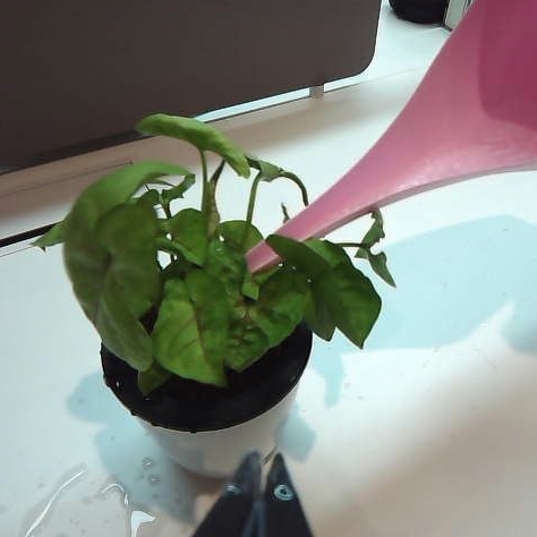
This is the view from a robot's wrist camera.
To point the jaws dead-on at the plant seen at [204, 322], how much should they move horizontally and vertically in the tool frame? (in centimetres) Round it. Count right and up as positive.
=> -4, -6
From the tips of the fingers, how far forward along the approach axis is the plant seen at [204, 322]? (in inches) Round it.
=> 5
